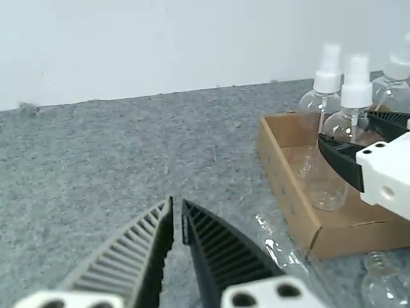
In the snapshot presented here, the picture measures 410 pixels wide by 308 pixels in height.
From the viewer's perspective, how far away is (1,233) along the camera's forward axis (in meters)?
0.347

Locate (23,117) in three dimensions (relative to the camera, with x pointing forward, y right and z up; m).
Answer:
(0.510, -0.317, 0.067)

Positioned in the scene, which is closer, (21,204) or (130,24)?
(21,204)

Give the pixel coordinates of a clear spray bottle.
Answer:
(328, 188)

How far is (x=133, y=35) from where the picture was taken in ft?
1.725

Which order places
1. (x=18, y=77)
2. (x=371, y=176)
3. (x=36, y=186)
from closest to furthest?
(x=371, y=176), (x=36, y=186), (x=18, y=77)

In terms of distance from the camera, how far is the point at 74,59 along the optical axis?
1.768ft

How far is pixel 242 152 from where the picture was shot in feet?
1.433

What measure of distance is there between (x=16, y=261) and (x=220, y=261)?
0.328 meters

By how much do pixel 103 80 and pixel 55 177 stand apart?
235mm

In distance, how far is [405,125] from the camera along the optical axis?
261mm

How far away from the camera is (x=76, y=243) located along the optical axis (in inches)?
13.26

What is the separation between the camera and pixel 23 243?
0.339m

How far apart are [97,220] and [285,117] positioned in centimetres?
28.3

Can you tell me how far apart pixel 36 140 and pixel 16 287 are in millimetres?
246

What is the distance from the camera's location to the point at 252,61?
0.572 meters

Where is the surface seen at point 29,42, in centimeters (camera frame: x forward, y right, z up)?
(51.3, -30.9, 20.0)

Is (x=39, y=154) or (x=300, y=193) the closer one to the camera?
(x=300, y=193)
